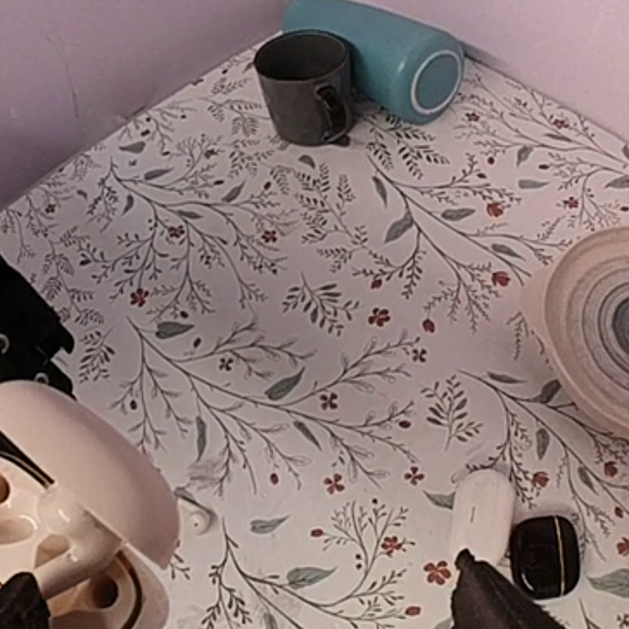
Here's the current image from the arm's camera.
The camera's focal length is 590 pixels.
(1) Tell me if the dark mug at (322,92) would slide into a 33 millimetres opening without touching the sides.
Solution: Nope
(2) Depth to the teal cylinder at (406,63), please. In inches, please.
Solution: 19.3 inches
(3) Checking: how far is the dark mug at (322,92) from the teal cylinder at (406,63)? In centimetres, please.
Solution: 8.4 centimetres
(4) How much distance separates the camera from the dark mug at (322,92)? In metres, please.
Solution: 0.501 metres
